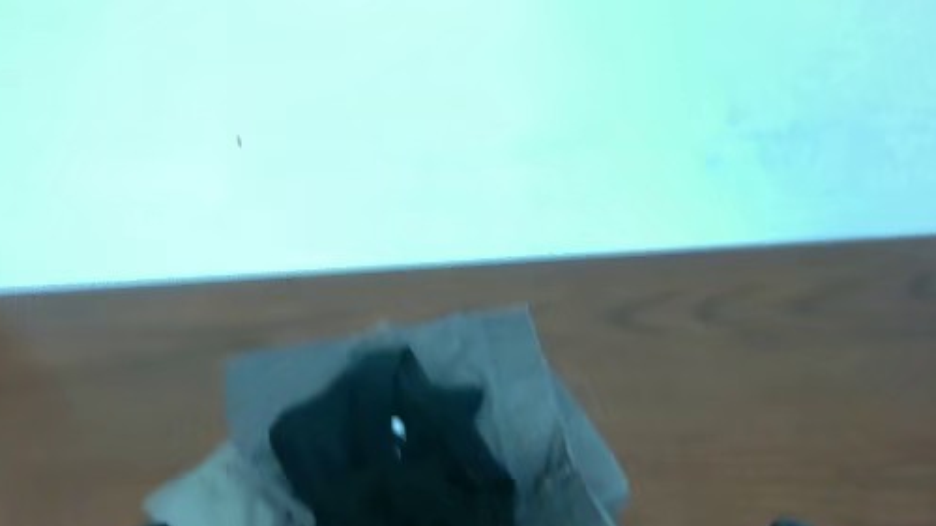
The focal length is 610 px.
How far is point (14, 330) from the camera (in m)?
0.658
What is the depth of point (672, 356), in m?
0.598
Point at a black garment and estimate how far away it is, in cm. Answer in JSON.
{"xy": [405, 493], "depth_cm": 40.0}
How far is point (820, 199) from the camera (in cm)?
66.7
